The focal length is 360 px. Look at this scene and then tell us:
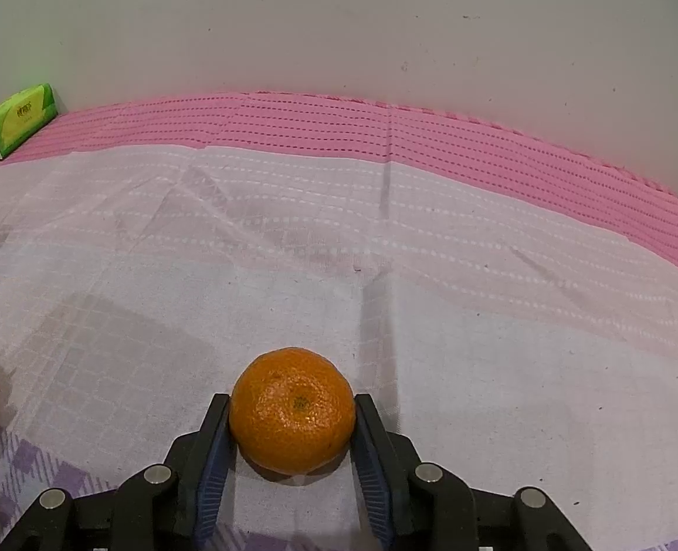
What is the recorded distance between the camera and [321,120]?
12.20 inches

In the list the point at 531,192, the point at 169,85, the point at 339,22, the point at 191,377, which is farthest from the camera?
the point at 169,85

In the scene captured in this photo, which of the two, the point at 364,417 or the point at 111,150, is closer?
the point at 364,417

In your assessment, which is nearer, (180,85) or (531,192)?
(531,192)

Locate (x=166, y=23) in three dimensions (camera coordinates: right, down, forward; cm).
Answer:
(-17.9, -29.5, 30.2)

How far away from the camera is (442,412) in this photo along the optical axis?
0.405 ft

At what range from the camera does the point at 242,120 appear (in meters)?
0.304

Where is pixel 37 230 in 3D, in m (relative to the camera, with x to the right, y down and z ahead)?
(-0.202, -0.037, 0.182)

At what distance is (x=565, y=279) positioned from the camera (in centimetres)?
18.7

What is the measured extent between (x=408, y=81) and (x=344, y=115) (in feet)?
0.293

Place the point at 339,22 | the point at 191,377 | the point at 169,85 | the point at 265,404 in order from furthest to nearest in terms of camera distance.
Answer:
the point at 169,85 > the point at 339,22 > the point at 191,377 > the point at 265,404

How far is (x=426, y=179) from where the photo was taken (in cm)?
24.4

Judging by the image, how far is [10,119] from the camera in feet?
0.911

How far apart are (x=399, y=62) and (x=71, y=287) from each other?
353 mm

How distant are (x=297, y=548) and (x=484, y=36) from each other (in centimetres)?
42.3

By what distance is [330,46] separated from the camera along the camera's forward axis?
0.323 metres

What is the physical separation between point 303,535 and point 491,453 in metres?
0.073

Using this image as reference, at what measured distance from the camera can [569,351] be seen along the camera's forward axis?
150 millimetres

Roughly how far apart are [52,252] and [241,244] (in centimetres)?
12.1

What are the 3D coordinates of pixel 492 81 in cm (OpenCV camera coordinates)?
(17.0, -20.9, 32.2)

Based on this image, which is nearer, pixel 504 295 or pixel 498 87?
pixel 504 295

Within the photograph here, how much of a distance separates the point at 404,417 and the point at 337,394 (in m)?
0.035

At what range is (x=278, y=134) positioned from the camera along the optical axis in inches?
11.16
